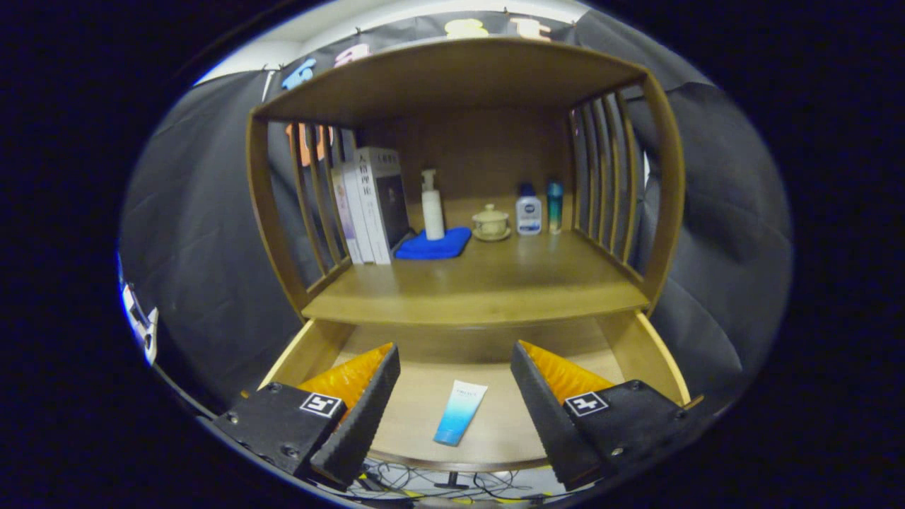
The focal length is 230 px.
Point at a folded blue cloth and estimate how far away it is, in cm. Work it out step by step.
Position in the image: (433, 244)
Edge pixels: (398, 249), (467, 241)
Size in the image = √((467 - 398)² + (249 - 241)²) = 69 px
Actual size ≈ 14.8 cm
Depth = focal length · actual size / size in the image = 230 · 14.8 / 69 = 49.3 cm
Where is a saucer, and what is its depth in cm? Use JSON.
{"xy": [491, 239], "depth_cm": 49.1}
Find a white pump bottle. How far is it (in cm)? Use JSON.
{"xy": [432, 205], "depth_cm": 50.3}
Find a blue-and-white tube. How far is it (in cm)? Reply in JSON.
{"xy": [460, 412], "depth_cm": 23.5}
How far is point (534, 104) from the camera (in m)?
0.370
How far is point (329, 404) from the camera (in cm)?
6.2
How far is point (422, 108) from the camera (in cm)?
38.0
